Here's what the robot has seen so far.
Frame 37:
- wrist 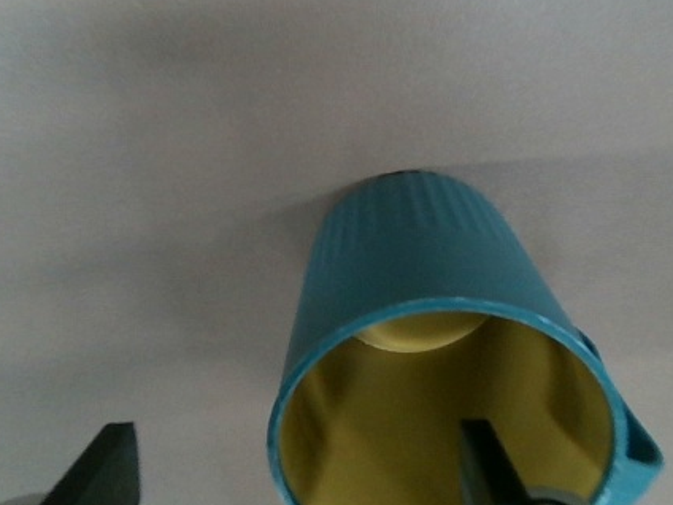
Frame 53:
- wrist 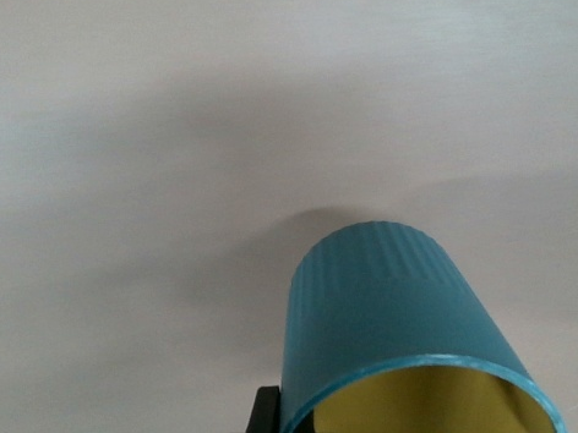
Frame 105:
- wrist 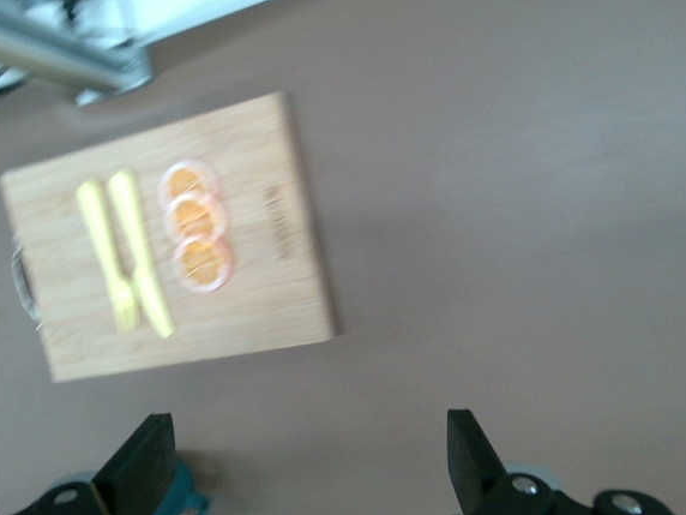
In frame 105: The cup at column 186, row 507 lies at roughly forty-nine centimetres from the camera.
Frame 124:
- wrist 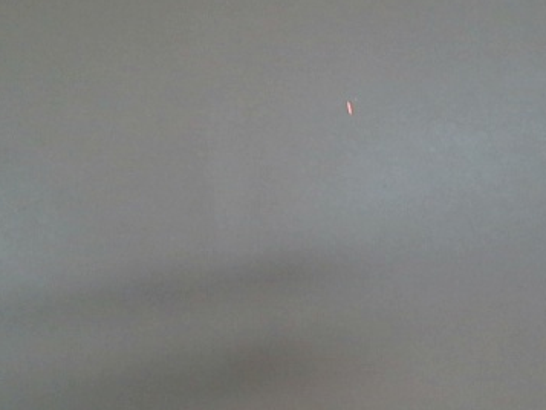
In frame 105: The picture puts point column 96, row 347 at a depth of fifty centimetres.
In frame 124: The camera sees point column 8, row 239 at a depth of sixty centimetres.
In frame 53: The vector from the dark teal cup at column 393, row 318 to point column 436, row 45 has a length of fourteen centimetres.
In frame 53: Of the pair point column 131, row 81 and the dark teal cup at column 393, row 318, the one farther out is point column 131, row 81.
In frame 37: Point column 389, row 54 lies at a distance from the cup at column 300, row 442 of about twelve centimetres.
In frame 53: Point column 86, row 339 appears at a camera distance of twenty-eight centimetres.
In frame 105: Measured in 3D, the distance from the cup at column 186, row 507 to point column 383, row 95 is forty-six centimetres.
